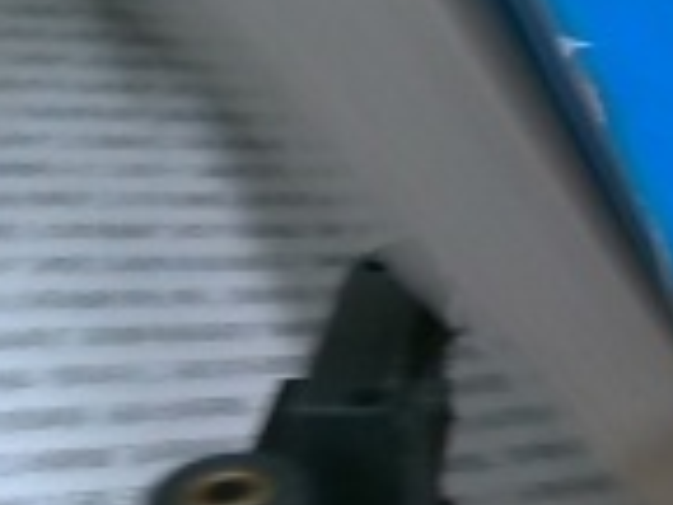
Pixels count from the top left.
What's the z-distance of the surface at (128, 395) from the camera (millimeters)? Answer: 177
Say which is nearer to the lens: the surface at (119, 409) or the surface at (254, 469). Answer: surface at (254, 469)
how far is the surface at (142, 58) from the surface at (72, 133) in real life
(in millimeters) Answer: 24
Checking: how far is the surface at (474, 493) from my camera right now (millimeters)? Answer: 173
Give me the depth of the surface at (408, 278). (in millimeters) Answer: 97
How far off is the surface at (72, 133) from whoever took this picture (millimeters)? Answer: 208
